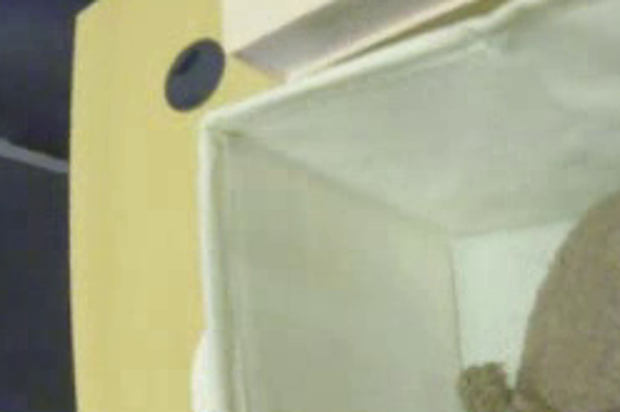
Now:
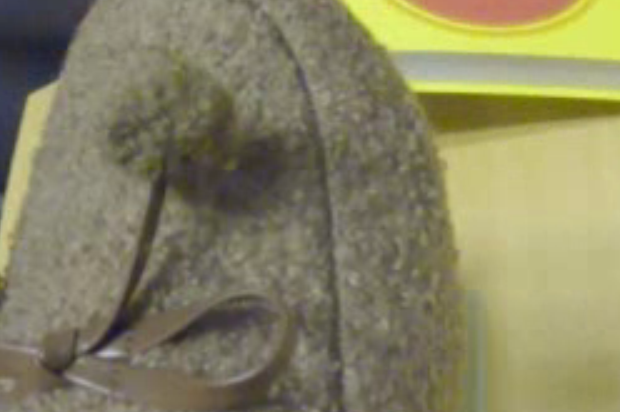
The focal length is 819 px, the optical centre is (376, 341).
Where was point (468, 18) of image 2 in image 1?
out of view
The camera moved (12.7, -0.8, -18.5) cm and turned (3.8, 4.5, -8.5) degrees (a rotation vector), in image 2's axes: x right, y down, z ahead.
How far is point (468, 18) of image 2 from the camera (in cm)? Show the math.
In image 1: out of view, so can't triangulate
Estimated depth ≈ 40.8 cm
